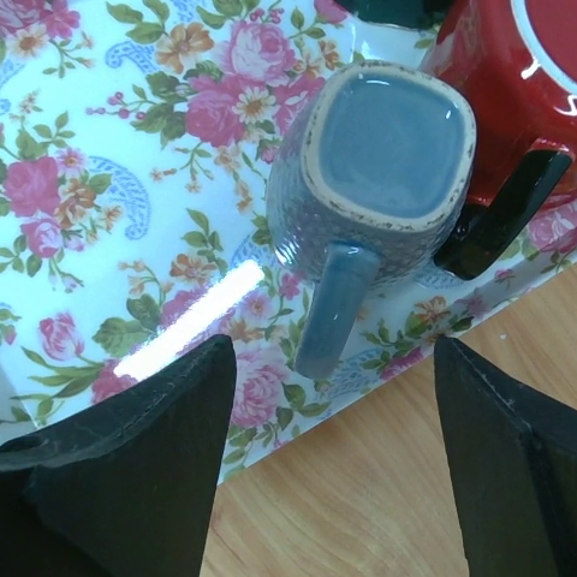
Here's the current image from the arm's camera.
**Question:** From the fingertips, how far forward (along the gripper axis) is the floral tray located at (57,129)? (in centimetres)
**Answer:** Looks like 10 centimetres.

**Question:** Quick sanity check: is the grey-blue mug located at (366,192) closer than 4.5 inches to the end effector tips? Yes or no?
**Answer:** Yes

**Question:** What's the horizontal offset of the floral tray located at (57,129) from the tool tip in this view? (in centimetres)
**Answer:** Looks like 11 centimetres to the left.

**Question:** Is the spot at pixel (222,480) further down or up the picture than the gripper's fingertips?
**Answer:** In the picture, the spot at pixel (222,480) appears further down.

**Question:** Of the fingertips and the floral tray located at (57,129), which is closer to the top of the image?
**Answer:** The floral tray located at (57,129) is nearer the top of the image than the fingertips.

